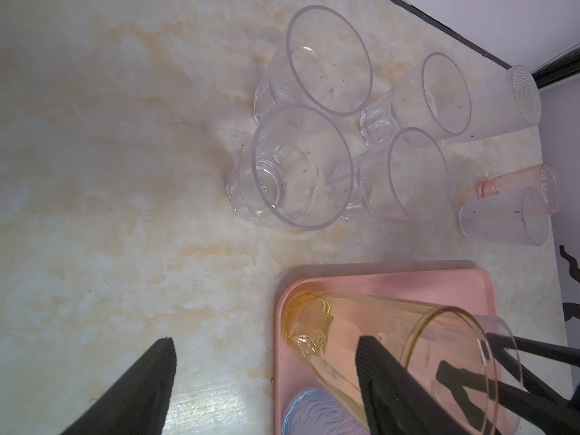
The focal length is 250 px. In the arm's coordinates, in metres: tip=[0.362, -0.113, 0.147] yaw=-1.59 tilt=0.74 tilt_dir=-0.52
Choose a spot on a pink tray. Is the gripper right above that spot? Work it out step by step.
Pink tray: pixel (463, 288)
Going straight down, the gripper lands at: (198, 299)
Error right in the picture ≈ 0.392 m
Error up in the picture ≈ -0.011 m, after correcting for the viewing angle (in raw pixels, the point is above the landing spot)
Picture right, in the arm's axes = (cos(yaw), sin(yaw)) = (cos(-1.59), sin(-1.59)) = (-0.019, -1.000)
Picture up, in the arm's axes = (-sin(yaw), cos(yaw)) = (1.000, -0.019)
Move = error right × picture right + error up × picture up = 0.392 × (-0.019, -1.000) + (-0.011) × (1.000, -0.019) = (-0.018, -0.392) m
New position = tip + move = (0.362, -0.113) + (-0.018, -0.392) = (0.344, -0.505) m
Length of the move = √((-0.018)² + (-0.392)²) = 0.392 m
Lined up (within 0.02 m)? 0.392 ≥ 0.02, so no
